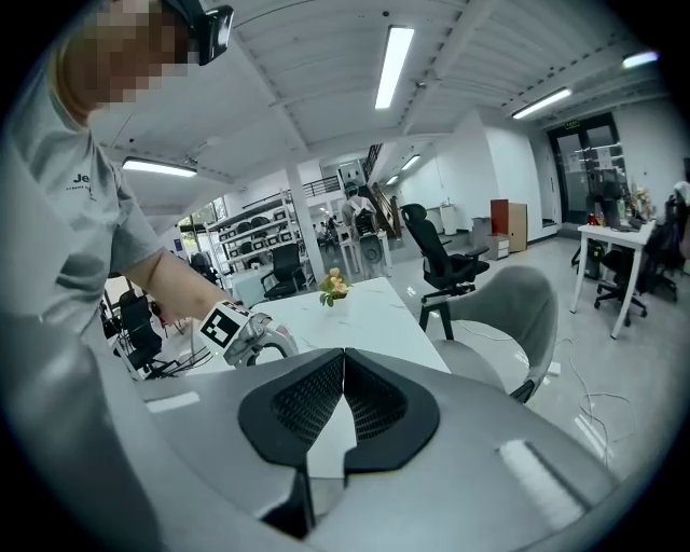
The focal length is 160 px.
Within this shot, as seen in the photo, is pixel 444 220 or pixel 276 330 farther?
pixel 444 220

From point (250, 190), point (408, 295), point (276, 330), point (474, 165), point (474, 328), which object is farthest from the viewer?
point (250, 190)

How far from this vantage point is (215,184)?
9.581 ft

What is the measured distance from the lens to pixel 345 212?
7.605ft

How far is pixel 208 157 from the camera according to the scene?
78.29 inches

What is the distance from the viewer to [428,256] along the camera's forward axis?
139.1 cm

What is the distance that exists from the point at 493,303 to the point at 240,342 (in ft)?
2.662

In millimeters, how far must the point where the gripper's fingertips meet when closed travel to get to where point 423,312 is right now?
677

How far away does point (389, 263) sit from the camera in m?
3.039

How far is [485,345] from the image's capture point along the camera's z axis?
3.254 ft

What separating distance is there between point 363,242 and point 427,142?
3.774 m

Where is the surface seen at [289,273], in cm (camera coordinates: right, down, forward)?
(-86.8, 9.6, 243.7)

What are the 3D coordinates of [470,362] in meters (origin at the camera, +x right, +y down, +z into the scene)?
(0.507, 0.389, 0.509)

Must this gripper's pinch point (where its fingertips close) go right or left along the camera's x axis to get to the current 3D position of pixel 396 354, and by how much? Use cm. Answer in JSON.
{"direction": "right", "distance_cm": 11.6}

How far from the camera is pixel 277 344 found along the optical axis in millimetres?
265

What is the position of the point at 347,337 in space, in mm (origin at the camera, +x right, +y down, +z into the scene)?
(5, 188, 411)

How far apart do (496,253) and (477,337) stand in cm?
194.7

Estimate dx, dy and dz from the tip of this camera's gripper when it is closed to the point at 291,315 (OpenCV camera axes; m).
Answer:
(-0.206, 0.137, 0.503)

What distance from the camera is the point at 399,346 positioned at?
336mm

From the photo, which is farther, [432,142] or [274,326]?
[432,142]

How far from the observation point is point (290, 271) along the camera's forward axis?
242.7cm

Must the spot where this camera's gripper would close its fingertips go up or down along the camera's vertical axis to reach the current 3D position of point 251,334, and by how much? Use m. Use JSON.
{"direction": "down", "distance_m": 0.058}

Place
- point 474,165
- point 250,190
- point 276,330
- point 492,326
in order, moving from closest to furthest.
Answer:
1. point 276,330
2. point 492,326
3. point 474,165
4. point 250,190

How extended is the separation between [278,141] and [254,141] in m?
0.449

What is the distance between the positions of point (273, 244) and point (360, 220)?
6.129ft

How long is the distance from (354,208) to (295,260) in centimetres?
117.3

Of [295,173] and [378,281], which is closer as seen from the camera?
[378,281]
